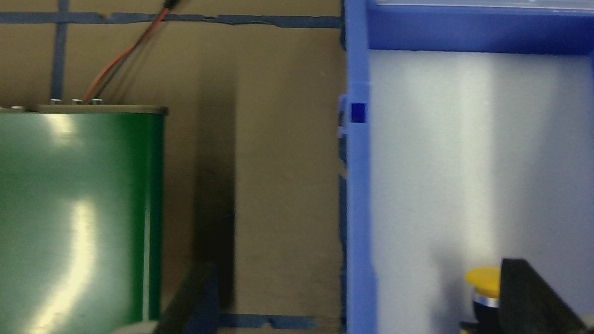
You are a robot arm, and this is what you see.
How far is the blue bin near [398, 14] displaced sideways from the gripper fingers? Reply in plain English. To line the gripper up with the blue bin near [398, 14], it needs to move 0.040 m right.
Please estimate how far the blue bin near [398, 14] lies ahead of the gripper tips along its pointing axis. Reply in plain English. In the pointing direction, the distance still to close between the jaws and the blue bin near [398, 14] is 0.172 m.
